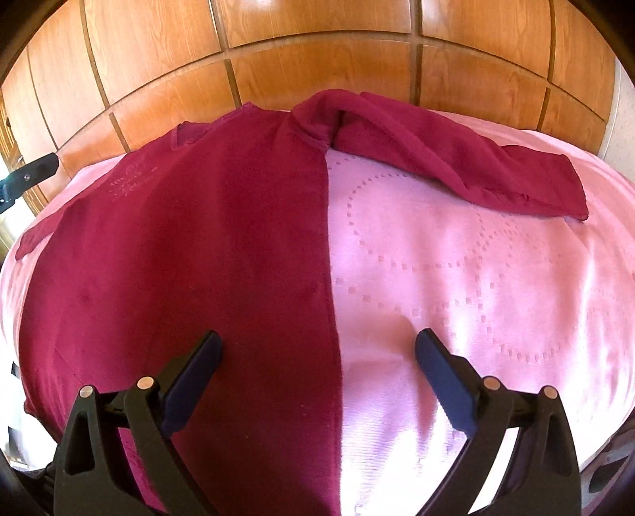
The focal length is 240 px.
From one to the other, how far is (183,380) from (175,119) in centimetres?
62.2

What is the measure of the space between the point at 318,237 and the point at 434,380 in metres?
0.097

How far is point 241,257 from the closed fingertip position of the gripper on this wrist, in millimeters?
60

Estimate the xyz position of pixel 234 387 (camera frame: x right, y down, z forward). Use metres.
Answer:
(-0.037, 0.055, 0.095)

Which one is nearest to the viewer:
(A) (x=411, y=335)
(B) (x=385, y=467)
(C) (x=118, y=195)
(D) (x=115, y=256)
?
(B) (x=385, y=467)

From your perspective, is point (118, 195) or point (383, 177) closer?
point (383, 177)

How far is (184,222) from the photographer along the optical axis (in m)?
0.158

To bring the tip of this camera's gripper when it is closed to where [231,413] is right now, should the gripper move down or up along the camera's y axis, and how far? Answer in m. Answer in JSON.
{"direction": "down", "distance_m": 0.029}

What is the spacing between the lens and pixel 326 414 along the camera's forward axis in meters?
0.086

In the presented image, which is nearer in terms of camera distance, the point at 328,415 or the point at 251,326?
the point at 328,415

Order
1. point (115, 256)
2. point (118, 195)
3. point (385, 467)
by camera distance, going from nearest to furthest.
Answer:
point (385, 467) → point (115, 256) → point (118, 195)

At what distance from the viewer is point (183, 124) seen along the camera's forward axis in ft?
1.089

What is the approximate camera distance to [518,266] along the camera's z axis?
120 millimetres

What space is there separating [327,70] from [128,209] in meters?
0.434

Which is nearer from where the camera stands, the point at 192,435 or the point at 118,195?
the point at 192,435

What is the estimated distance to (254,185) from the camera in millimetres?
168

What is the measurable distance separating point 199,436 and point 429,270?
14.6 cm

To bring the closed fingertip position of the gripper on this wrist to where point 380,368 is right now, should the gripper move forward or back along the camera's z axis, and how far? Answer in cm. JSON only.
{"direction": "back", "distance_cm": 3.0}

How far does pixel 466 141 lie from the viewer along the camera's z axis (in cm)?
16.8

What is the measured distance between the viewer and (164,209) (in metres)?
0.171

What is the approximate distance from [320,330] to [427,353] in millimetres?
50

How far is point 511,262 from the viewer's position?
0.123m

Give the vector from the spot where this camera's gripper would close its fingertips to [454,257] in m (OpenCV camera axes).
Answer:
(0.081, -0.041, 0.002)

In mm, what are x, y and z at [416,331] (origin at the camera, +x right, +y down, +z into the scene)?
(47, 32, 107)

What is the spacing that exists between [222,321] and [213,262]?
0.124 feet

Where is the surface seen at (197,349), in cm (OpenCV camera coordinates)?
(-4.9, 3.4, 8.5)

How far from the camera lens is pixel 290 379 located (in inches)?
3.78
